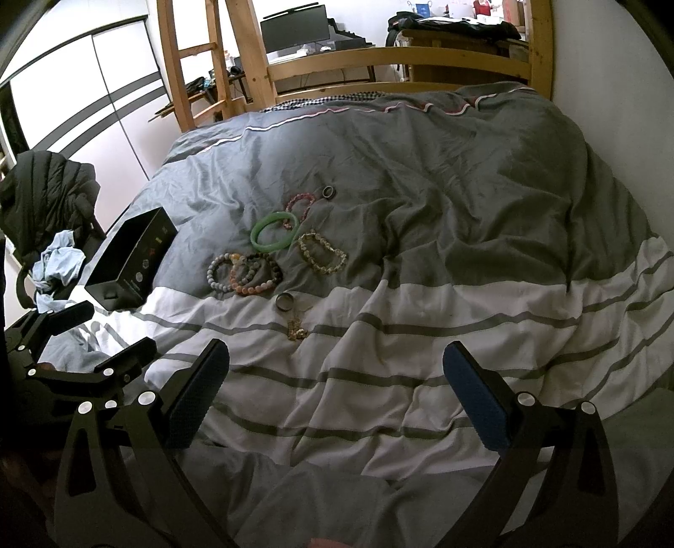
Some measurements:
What's the depth of point column 160, row 278 in this frame?
I'd estimate 31.9 centimeters.

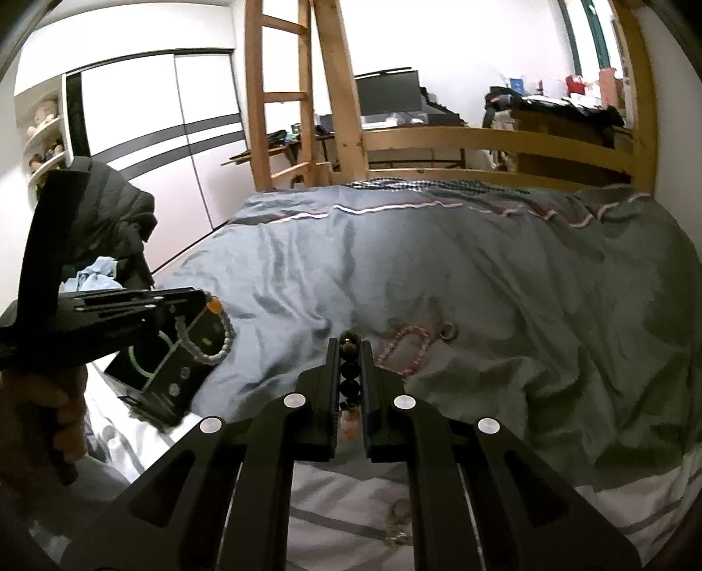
What's the depth of point column 304, row 473 in this frame?
I'd estimate 19.2 centimeters.

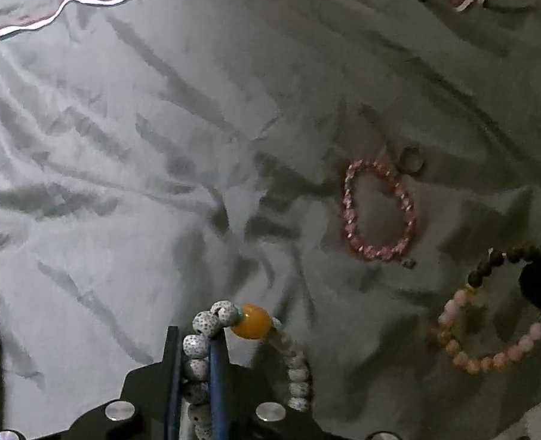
What's the depth of point column 380, row 277 in this frame?
I'd estimate 19.2 centimeters.

